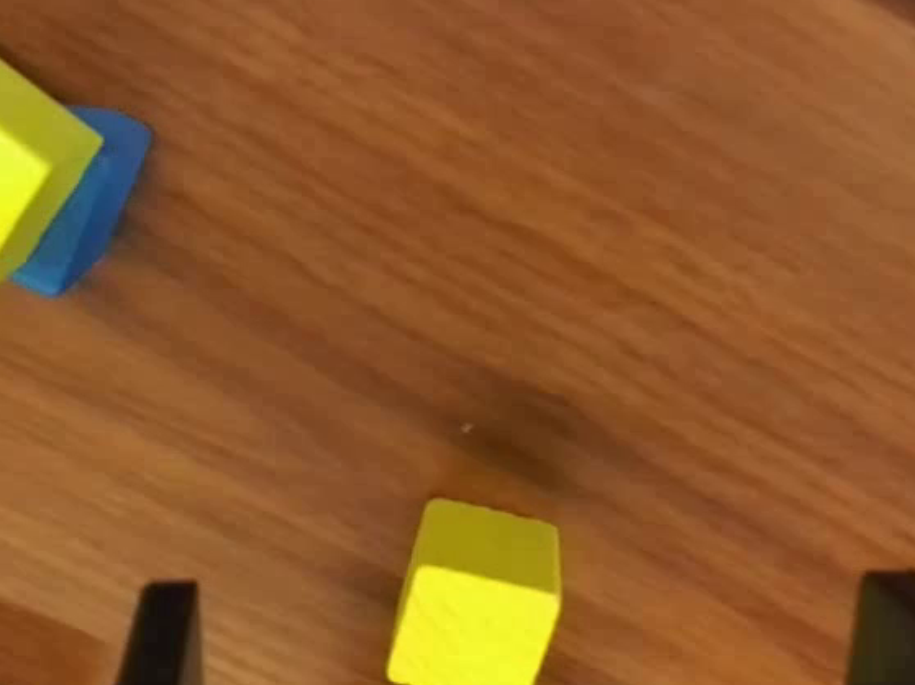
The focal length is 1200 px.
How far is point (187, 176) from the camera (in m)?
0.23
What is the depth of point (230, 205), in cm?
23.6
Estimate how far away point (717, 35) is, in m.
0.21
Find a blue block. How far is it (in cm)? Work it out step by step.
Position in the image: (84, 228)
Edges: (52, 296), (116, 111)
Size in pixels = sqrt((116 - 52)^2 + (296 - 111)^2) = 196 px
Actual size ≈ 3.7 cm
Depth = focal length * actual size / size in pixels = 1200 * 3.7 / 196 = 22.7 cm
